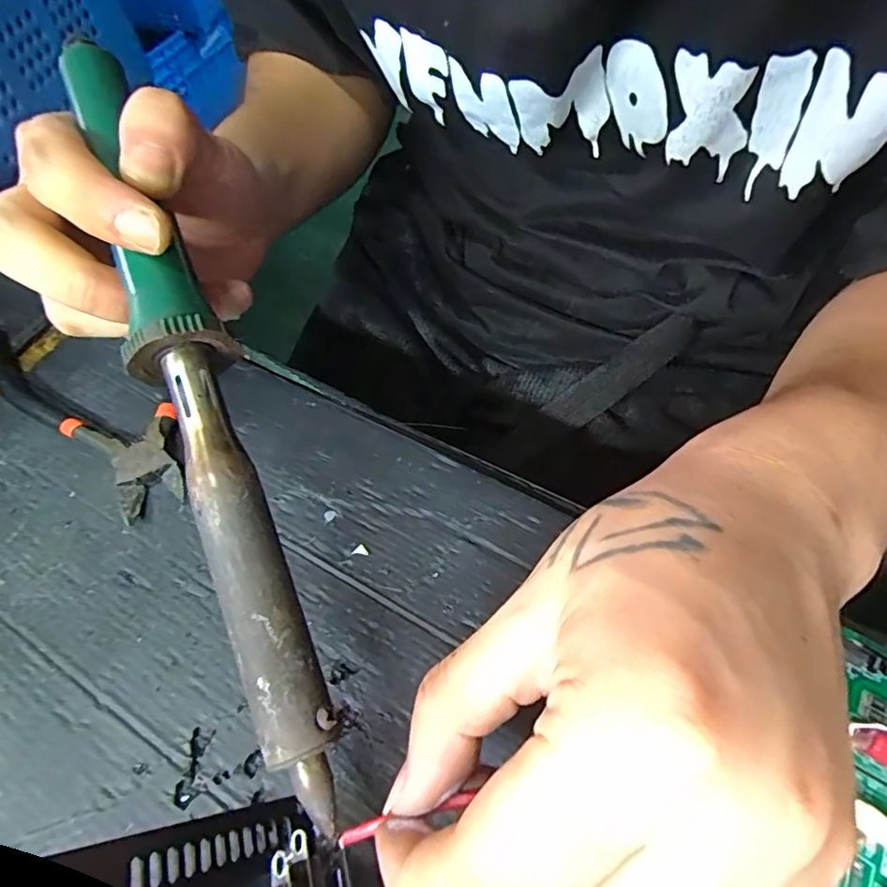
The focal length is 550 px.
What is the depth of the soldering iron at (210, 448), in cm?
16.4
